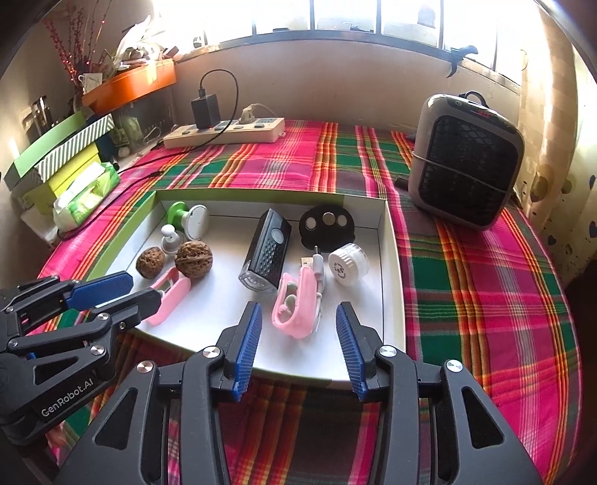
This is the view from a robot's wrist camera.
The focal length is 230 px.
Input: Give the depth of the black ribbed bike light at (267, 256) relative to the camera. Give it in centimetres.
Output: Maybe 16.1 centimetres.
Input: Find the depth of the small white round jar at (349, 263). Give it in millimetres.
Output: Depth: 151 millimetres.
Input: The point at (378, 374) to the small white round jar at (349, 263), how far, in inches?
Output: Somewhere around 3.5 inches.
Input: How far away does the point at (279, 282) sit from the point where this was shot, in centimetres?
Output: Its depth is about 16.0 centimetres.
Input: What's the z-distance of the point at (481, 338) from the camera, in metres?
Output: The depth is 0.128 metres.
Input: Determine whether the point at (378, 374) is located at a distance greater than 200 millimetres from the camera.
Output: No
